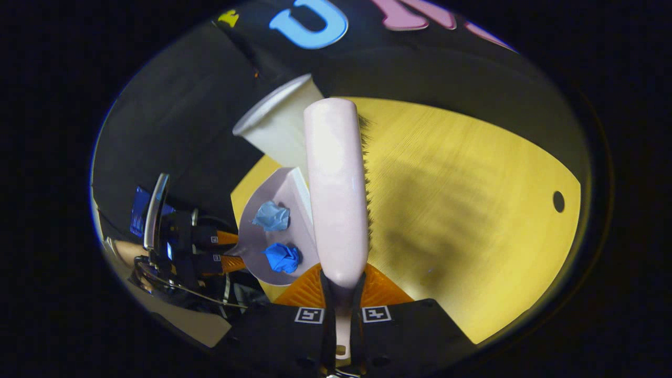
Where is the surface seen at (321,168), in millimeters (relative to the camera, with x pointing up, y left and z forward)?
(16, 9, 97)

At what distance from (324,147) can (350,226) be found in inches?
2.16

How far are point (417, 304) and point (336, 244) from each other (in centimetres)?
6.5

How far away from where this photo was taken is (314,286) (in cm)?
9.5

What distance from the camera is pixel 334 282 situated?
10.4cm

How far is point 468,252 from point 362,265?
0.23m

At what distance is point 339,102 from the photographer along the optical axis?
0.308 ft

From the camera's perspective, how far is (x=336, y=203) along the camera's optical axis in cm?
9.8

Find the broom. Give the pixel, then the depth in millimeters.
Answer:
[336, 193], 97 millimeters

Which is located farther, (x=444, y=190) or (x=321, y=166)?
(x=444, y=190)

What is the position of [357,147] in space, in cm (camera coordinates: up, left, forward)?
(3.1, -1.3, 9.8)

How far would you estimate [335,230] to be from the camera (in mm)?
99

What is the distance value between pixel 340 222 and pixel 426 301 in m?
0.07

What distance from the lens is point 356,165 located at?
0.10m

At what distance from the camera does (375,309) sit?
2.48 inches

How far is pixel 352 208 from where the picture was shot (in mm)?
98

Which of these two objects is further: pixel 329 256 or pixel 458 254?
pixel 458 254
